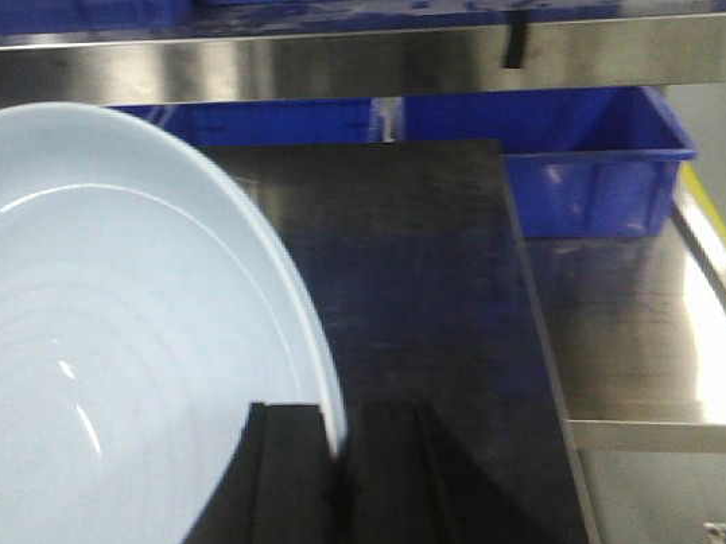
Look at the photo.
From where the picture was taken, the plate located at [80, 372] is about 163 millimeters away.
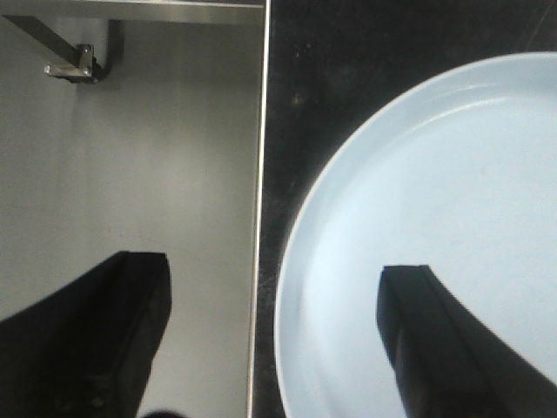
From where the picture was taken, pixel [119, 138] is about 1028 millimeters away.
